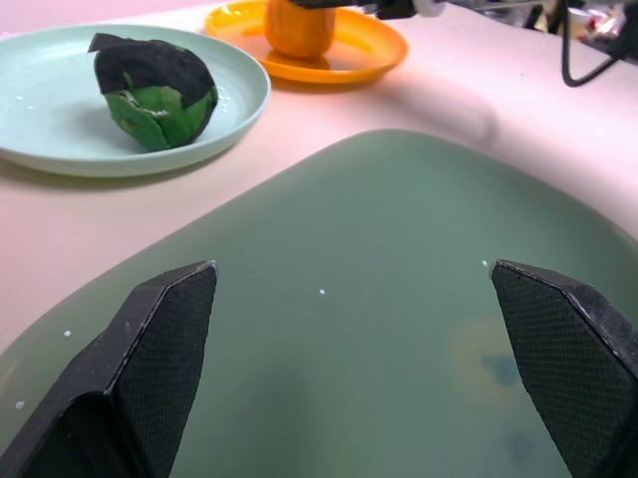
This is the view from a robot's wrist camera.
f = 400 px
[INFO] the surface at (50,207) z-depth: 200 millimeters
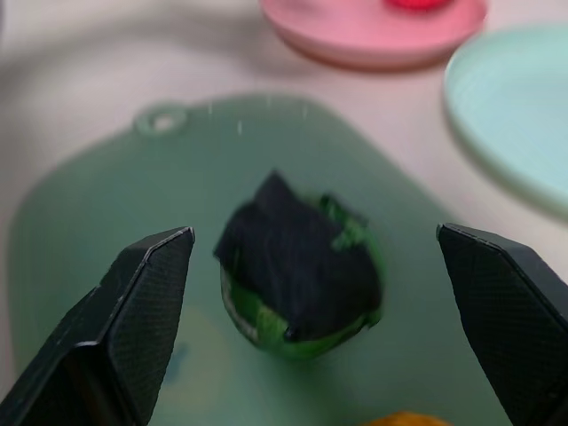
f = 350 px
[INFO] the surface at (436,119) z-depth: 229 millimeters
